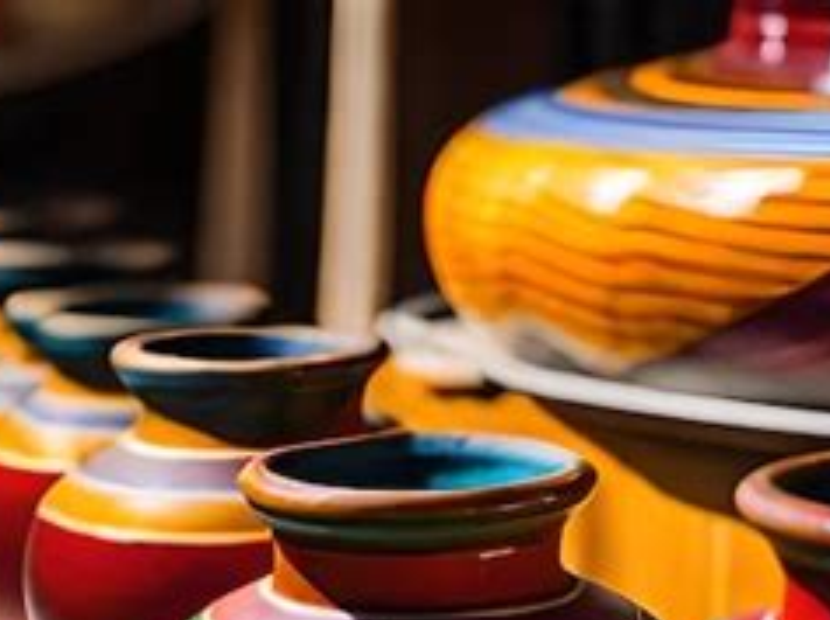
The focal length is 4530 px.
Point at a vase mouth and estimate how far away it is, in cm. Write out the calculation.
Location: (418, 488)
Opposite edges: (243, 488), (593, 485)
Size in pixels = sqrt((593 - 243)**2 + (488 - 485)**2) = 350 px
Actual size ~ 11.6 cm
Distance from the camera = focal length * actual size / size in pixels = 4530 * 11.6 / 350 = 150.1 cm
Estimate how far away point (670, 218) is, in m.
1.622
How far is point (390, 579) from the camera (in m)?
1.486
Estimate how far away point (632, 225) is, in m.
1.638
